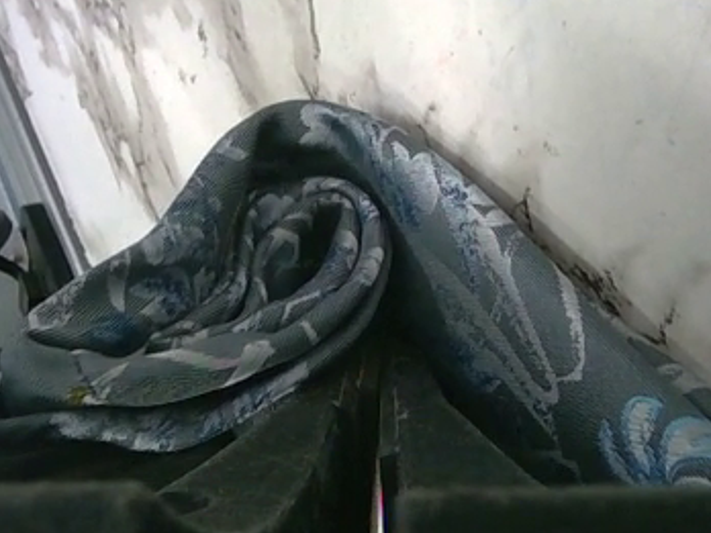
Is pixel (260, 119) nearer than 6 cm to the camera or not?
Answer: No
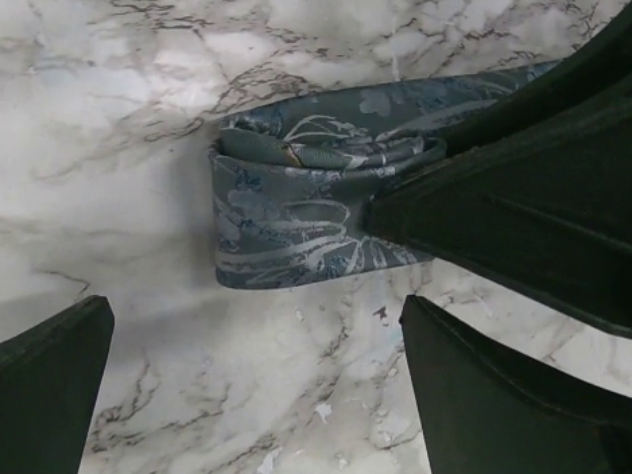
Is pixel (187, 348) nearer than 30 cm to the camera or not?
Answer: Yes
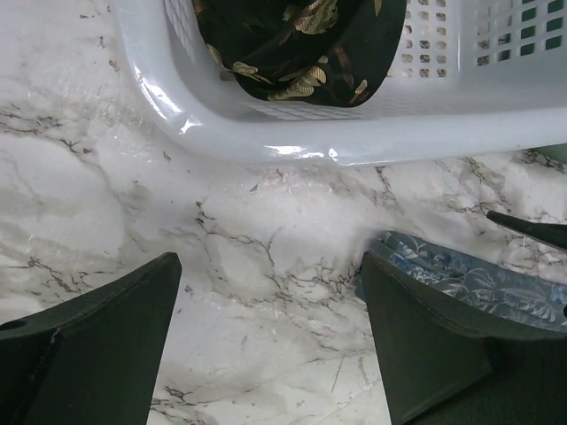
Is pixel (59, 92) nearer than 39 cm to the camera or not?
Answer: Yes
